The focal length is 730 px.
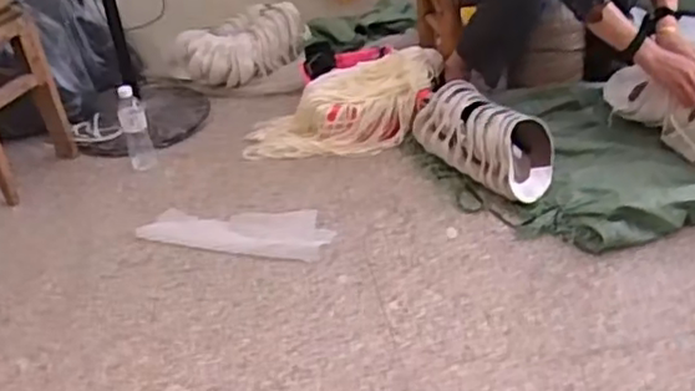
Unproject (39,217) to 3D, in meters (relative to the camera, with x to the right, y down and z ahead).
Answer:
(-0.677, 0.048, 1.615)

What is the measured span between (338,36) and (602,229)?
1121 mm

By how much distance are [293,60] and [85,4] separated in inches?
24.00

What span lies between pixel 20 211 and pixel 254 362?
74.1cm

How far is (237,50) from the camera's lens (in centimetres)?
208.1

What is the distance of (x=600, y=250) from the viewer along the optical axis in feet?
4.587

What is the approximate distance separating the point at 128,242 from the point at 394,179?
23.40 inches

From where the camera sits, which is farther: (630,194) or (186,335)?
(630,194)

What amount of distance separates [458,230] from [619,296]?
1.111 feet

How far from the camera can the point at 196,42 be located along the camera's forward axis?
81.68 inches

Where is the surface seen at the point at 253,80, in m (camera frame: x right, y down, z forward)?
(-0.274, -0.335, 2.138)

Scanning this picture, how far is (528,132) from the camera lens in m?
1.596

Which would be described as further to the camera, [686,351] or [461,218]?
[461,218]

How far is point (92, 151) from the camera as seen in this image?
1.854 meters

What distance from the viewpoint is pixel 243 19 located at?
7.217 ft

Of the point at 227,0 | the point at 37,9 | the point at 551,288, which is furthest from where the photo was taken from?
the point at 227,0

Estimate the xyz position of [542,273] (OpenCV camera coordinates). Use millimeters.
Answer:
(364, 146, 1374)

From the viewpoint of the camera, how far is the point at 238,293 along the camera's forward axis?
1.381 m

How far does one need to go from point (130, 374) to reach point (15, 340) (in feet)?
0.787

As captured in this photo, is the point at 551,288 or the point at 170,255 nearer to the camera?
the point at 551,288

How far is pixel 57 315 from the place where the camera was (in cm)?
135.4

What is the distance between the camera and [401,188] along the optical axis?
164.2 centimetres

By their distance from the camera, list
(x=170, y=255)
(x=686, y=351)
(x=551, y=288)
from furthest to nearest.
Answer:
(x=170, y=255)
(x=551, y=288)
(x=686, y=351)
